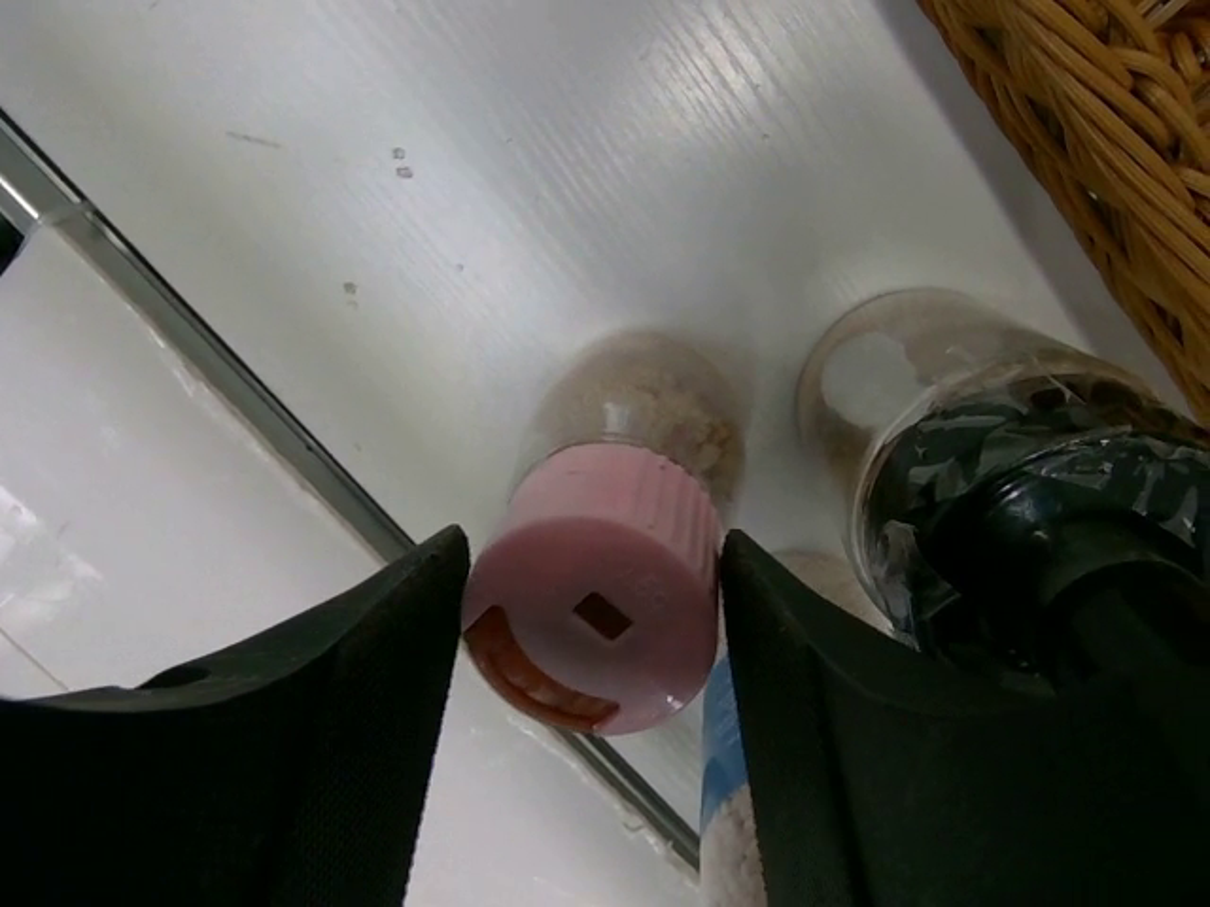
The pink cap @ (590, 605) less wide than 8 centimetres?
A. Yes B. No
Answer: A. Yes
what is distance between the pink cap @ (590, 605) and the wicker basket @ (1093, 85)
A. 13.0 centimetres B. 20.8 centimetres
Answer: A. 13.0 centimetres
Give the depth of the pink cap @ (590, 605) relative to the camera.
A. 21.9 centimetres B. 36.7 centimetres C. 61.3 centimetres D. 13.1 centimetres
Answer: D. 13.1 centimetres
The wicker basket @ (1093, 85) — depth?
A. 32.8 centimetres B. 13.2 centimetres C. 51.7 centimetres D. 20.8 centimetres
Answer: B. 13.2 centimetres
